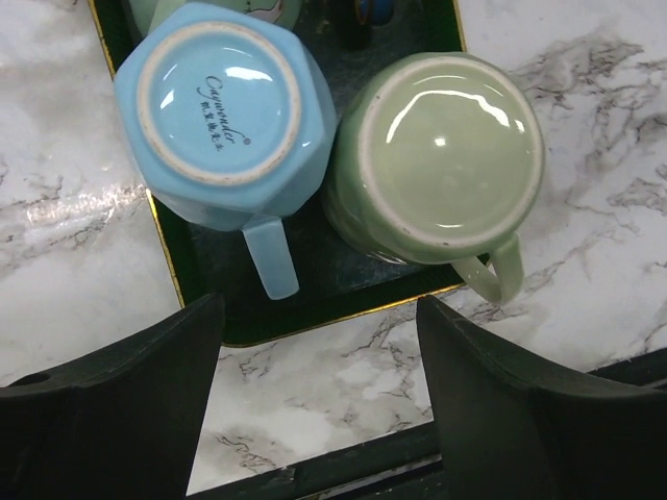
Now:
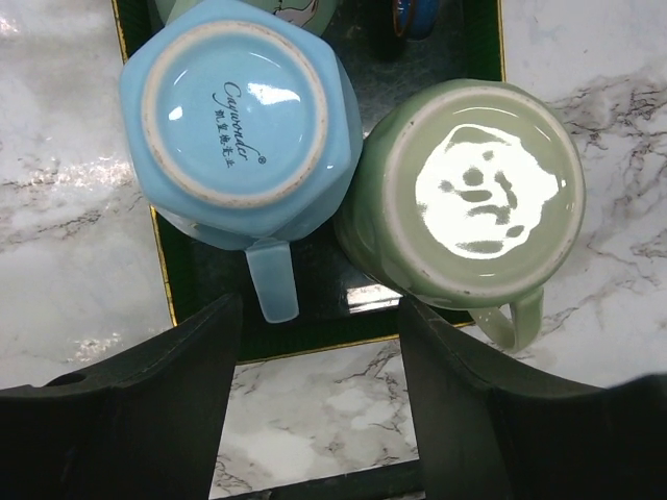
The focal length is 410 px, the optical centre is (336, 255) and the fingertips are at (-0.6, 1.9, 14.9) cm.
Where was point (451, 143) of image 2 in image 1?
[415, 110]
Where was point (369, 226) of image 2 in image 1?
[352, 197]
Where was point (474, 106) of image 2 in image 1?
[432, 76]
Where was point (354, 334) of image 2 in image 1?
[355, 307]
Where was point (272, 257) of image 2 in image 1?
[267, 232]
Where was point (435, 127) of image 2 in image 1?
[398, 98]
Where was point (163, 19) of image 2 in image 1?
[142, 32]
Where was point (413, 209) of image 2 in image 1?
[387, 174]
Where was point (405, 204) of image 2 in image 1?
[380, 170]
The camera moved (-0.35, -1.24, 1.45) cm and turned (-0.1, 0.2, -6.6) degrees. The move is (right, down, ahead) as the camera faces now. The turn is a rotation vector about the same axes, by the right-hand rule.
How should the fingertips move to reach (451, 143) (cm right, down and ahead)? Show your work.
Match in image 1: (415, 110)
Lens distortion: small
Corrected for the turn = (415, 110) rotated by (0.1, -0.2, 6.6) degrees = (430, 119)
Shift in y = 119 - 143 = -24 px
Pixels from centre = 119 - 255 = -136 px
Depth = (focal length · move down - pixels from centre · move ahead) / shift = (410 · (-1.24) - (-136) · 1.45) / (-24) = (-508.4 - (-197.2)) / (-24) = -311.2 / (-24) = 13.0 cm
Right of the camera = (x - centre x) · depth / focal length = (451 - 336) · 13.0 / 410 = 3.6 cm
Down from the camera = (y - centre y) · depth / focal length = (143 - 255) · 13.0 / 410 = -3.6 cm
Offset = (right, down, depth) - fingertips = (3.6, -3.6, 13.0) - (-0.6, 1.9, 14.9) = (4.2, -5.5, -1.9) cm
Would the fingertips close on that exact spot? no
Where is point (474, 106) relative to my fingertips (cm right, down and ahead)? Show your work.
Match in image 1: (432, 76)
Lens distortion: small
Corrected for the turn = (432, 76) rotated by (0.1, -0.2, 6.6) degrees = (451, 87)
Shift in x = 451 - 474 = -23 px
Pixels from centre = 451 - 336 = 115 px
Depth = (focal length · move right - pixels from centre · move ahead) / shift = (410 · (-0.35) - 115 · 1.45) / (-23) = (-143.5 - 166.75) / (-23) = -310.25 / (-23) = 13.5 cm
Right of the camera = (x - centre x) · depth / focal length = (474 - 336) · 13.5 / 410 = 4.5 cm
Down from the camera = (y - centre y) · depth / focal length = (106 - 255) · 13.5 / 410 = -4.9 cm
Offset = (right, down, depth) - fingertips = (4.5, -4.9, 13.5) - (-0.6, 1.9, 14.9) = (5.1, -6.8, -1.4) cm
Would the fingertips close on that exact spot? no
